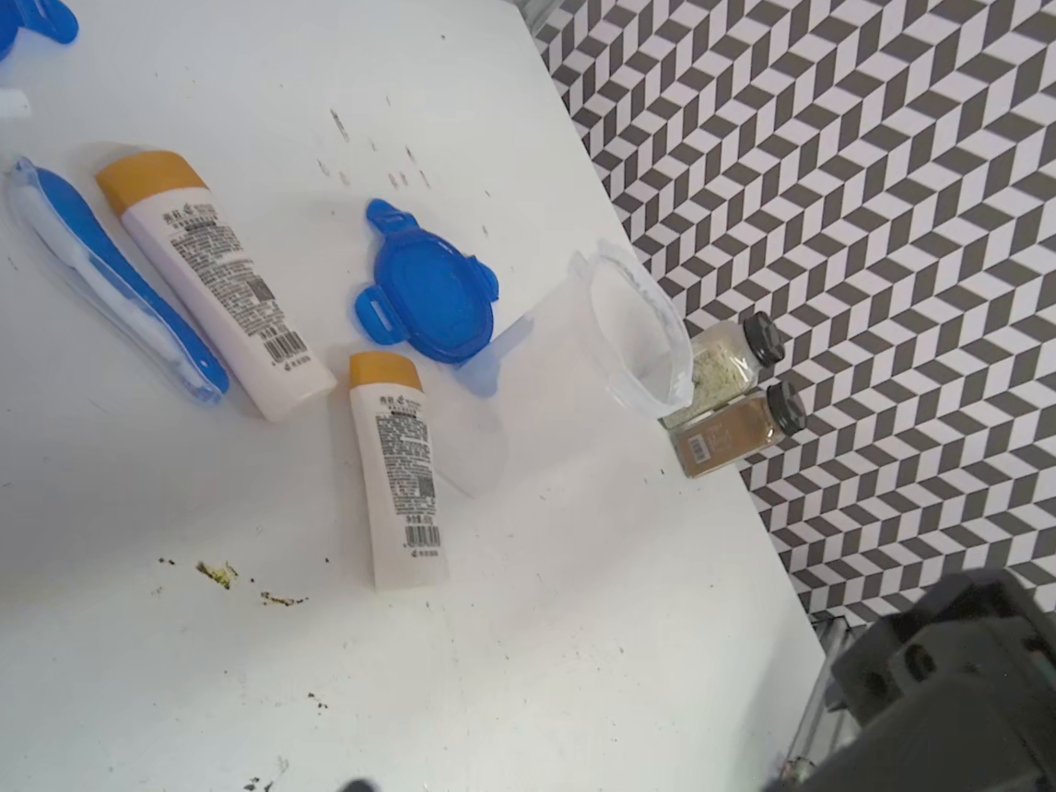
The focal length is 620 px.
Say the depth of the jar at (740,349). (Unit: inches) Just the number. 19.5
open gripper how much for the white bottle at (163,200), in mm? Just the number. 35
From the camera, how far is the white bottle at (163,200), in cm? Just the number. 28.1
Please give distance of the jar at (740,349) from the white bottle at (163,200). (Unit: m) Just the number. 0.395
